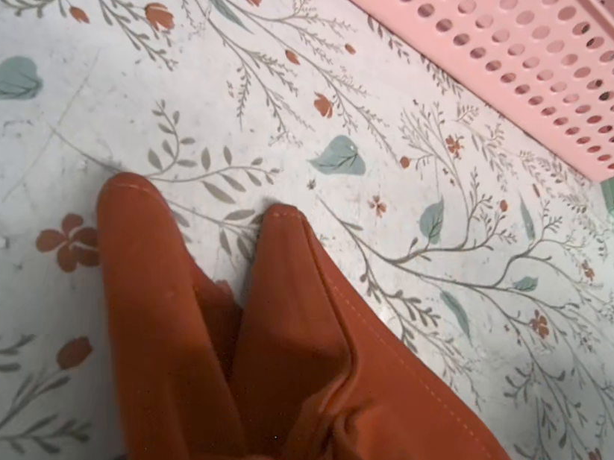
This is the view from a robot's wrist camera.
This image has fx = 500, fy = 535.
[request] Estimate depth: the surface at (578, 225). In cm, please. Return JSON.
[reply] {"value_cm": 36}
[request] Is the gap between the camera and the surface at (209, 209) smaller than 32cm? Return JSON.
[reply] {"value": true}
[request] Could you figure out which of the surface at (572, 389) and the surface at (98, 244) is farther away? Return JSON.
[reply] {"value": "surface at (572, 389)"}
[request] Compare the depth of the surface at (171, 192) and the surface at (71, 367); which is closer to the camera? Return JSON.
[reply] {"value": "surface at (71, 367)"}
[request] How far from the camera would you say the surface at (11, 131) is? In cm, please. Return JSON.
[reply] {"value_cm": 14}
[request] How far is the surface at (209, 209) from the surface at (98, 244)? In cm, please. Return JSON.
[reply] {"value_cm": 4}
